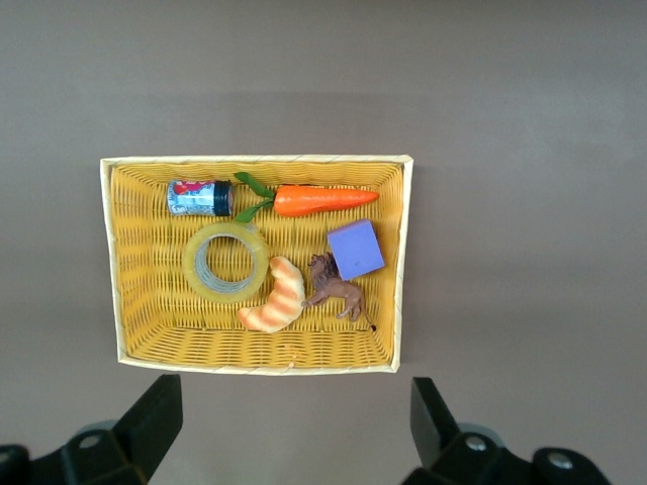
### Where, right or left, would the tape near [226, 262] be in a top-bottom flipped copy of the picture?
left

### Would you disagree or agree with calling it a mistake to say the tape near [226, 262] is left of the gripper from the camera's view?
disagree

